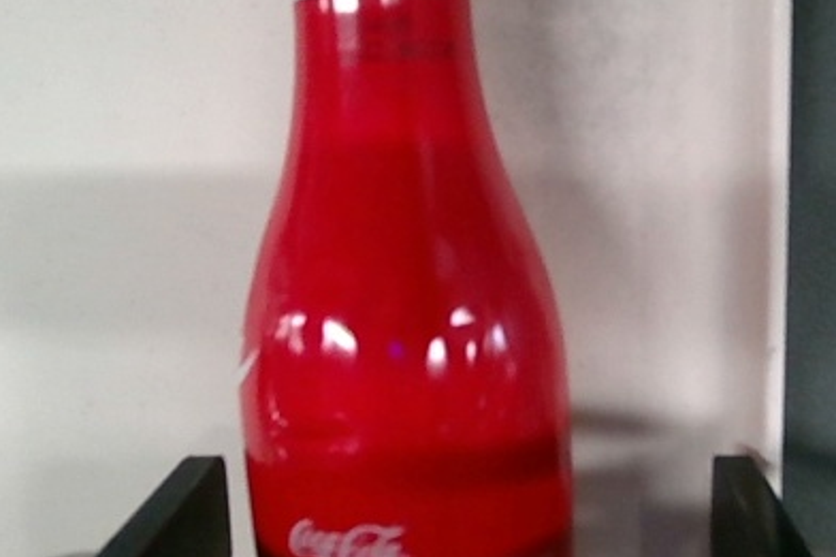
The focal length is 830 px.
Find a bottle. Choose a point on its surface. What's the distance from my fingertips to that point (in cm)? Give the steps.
Where the fingertips would meet: pixel (461, 471), depth ≈ 15.5 cm
Bottle: pixel (406, 402), depth ≈ 11.7 cm
Ahead = object depth - fingertip depth = 11.7 - 15.5 = -3.8 cm
Right of the fingertips ≈ -0.6 cm
Down from the fingertips ≈ -2.3 cm
Total distance = √(ahead² + right² + down²) = √((-3.8)² + (-0.6)² + (-2.3)²) = 4.5 cm
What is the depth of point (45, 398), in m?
0.18
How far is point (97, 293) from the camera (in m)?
0.18
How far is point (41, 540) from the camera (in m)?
0.18
